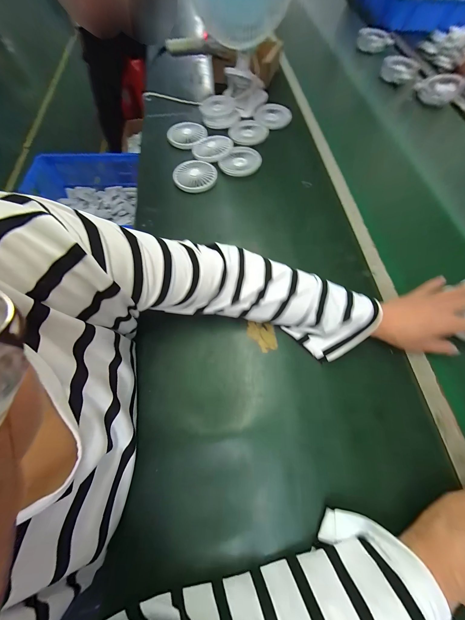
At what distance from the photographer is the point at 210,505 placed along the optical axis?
246 millimetres

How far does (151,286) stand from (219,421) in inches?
7.40

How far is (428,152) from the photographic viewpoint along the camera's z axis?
2.698ft

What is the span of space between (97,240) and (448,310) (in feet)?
1.385

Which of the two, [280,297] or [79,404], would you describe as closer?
[79,404]

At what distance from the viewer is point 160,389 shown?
0.953 feet

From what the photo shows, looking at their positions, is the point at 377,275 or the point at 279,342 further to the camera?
the point at 377,275

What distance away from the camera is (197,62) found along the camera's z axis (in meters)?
0.561

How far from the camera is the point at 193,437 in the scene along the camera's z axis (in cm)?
27.4

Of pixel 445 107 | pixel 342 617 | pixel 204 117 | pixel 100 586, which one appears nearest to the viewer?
pixel 342 617

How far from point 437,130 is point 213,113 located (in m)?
0.790

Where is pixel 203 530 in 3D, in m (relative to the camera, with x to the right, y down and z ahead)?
(-0.032, 0.240, 0.237)

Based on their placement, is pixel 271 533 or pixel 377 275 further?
pixel 377 275

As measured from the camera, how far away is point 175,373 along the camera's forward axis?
0.970ft

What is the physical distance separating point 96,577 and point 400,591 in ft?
0.907

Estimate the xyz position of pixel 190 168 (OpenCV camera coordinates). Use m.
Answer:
(-0.085, -0.289, 0.446)

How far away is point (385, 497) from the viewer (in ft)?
0.806

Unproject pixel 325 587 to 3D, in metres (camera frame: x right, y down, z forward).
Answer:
(0.085, 0.254, 0.199)

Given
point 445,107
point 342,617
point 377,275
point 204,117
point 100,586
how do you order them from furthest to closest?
point 445,107, point 204,117, point 377,275, point 100,586, point 342,617

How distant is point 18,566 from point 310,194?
0.606m

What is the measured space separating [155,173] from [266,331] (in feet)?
1.883

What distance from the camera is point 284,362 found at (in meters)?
0.314

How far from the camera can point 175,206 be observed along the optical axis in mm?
695
